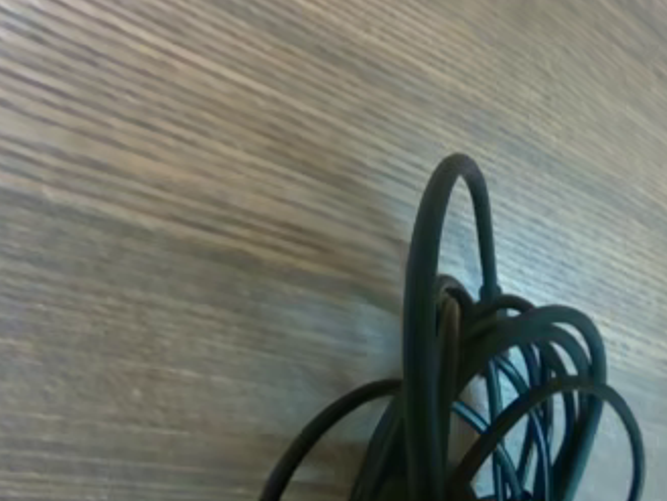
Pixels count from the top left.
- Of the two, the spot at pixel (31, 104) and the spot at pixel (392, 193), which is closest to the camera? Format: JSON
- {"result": "spot at pixel (31, 104)"}
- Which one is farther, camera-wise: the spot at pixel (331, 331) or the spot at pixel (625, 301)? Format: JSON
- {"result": "spot at pixel (625, 301)"}
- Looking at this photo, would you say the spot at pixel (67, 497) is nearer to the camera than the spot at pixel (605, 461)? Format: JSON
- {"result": true}
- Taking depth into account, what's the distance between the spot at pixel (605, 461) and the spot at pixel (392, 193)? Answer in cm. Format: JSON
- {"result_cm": 14.2}
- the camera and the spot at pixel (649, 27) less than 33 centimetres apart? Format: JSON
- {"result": true}
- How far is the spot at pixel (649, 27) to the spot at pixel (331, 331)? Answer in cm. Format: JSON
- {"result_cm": 15.1}
